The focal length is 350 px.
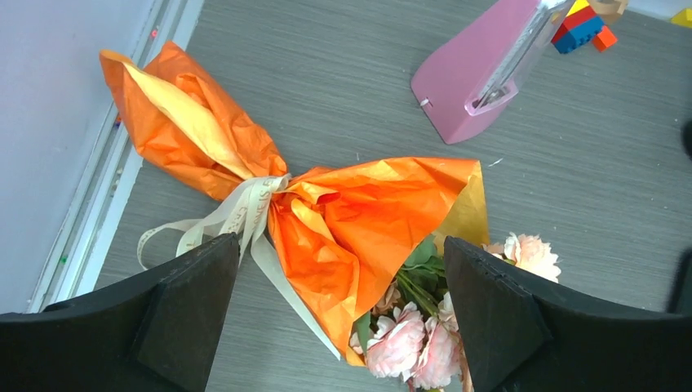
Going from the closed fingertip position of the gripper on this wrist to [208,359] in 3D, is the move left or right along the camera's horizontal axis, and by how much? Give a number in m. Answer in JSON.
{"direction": "left", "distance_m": 0.042}

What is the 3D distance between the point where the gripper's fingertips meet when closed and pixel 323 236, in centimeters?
19.5

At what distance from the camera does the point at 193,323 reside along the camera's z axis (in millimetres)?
105

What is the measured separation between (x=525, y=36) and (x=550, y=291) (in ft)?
1.043

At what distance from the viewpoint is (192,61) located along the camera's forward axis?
15.45 inches

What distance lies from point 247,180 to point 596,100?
1.687 ft

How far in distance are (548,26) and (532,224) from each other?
0.240 meters

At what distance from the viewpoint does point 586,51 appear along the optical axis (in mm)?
537

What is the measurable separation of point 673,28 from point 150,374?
0.827m

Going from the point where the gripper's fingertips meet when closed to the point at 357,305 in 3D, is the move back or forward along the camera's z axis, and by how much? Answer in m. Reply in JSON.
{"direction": "forward", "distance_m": 0.173}

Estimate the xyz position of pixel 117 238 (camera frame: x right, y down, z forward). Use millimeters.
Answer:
(-248, 45, 378)

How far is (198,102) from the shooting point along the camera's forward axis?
0.372m

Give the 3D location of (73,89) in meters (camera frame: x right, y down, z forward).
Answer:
(-0.297, -0.117, 0.380)

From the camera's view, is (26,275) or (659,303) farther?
(659,303)

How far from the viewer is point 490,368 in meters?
0.101

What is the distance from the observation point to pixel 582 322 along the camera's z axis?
0.062 metres

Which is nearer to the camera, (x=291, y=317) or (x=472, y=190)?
(x=472, y=190)

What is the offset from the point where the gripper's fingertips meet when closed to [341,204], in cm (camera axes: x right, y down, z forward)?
(-0.1, -1.1, 21.2)

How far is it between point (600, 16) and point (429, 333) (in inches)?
22.26

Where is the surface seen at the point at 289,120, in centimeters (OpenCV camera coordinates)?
(-7.1, -9.5, 44.0)

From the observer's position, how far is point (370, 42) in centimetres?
48.4

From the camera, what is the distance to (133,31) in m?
0.441

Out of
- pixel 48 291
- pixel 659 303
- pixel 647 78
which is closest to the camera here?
pixel 48 291

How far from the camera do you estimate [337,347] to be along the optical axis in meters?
0.321

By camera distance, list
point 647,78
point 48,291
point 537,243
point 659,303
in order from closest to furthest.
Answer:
1. point 537,243
2. point 48,291
3. point 659,303
4. point 647,78

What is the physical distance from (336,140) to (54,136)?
1.002 feet

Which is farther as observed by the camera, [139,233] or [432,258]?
[139,233]
